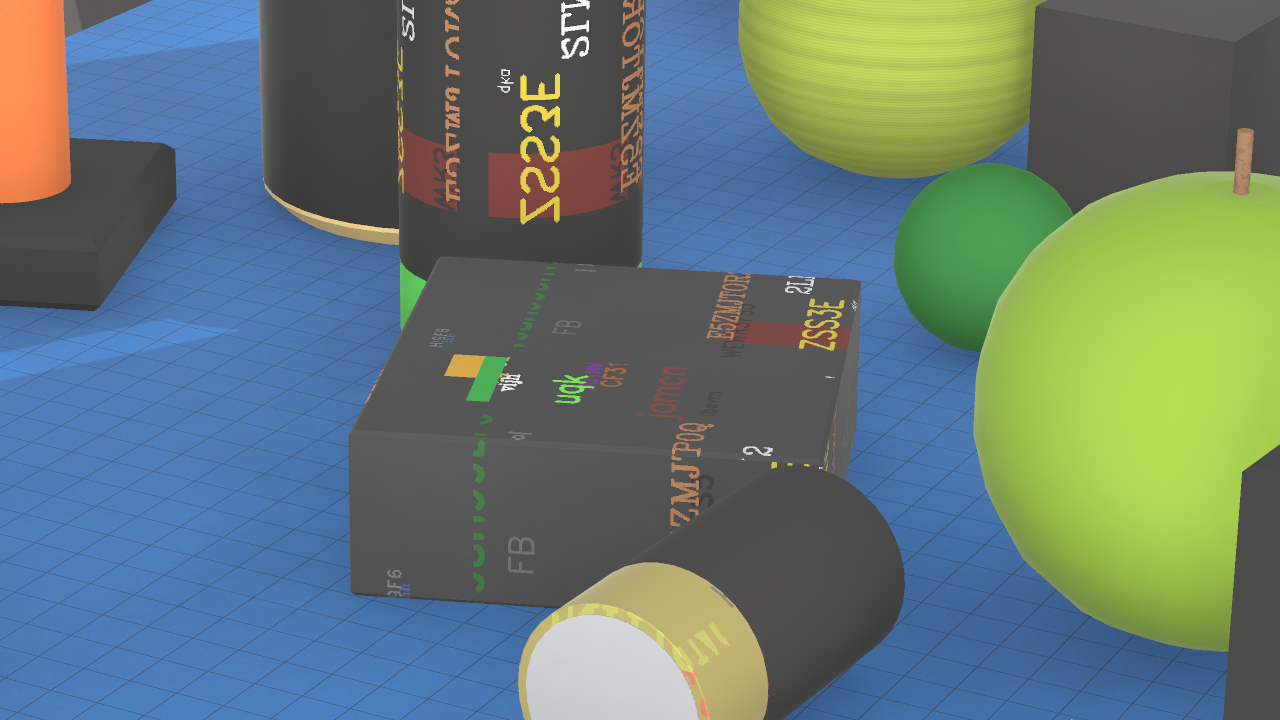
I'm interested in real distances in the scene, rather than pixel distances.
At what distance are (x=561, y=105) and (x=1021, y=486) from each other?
0.485 ft

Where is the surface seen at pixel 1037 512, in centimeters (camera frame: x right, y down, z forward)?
(6.2, 2.4, 60.6)

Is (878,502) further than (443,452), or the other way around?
(878,502)

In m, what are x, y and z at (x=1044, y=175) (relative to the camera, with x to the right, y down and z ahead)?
(0.085, -0.039, 0.818)

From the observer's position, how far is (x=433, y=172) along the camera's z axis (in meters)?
0.726

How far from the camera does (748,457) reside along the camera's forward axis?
0.623m

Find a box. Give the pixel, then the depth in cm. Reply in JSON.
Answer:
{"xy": [585, 419], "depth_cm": 63.6}

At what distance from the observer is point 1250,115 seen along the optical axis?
2.626ft

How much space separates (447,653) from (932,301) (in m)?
0.151

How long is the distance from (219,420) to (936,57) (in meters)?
0.182

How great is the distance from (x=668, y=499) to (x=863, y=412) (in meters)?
0.098

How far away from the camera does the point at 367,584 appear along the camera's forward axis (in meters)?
0.640

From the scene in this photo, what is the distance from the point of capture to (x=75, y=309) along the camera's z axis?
2.497ft

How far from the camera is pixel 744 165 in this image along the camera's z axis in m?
0.848

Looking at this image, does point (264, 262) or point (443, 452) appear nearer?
point (443, 452)

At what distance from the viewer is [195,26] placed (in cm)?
93.8

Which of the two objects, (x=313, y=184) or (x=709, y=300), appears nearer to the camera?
(x=709, y=300)

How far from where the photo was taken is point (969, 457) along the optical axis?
2.294ft
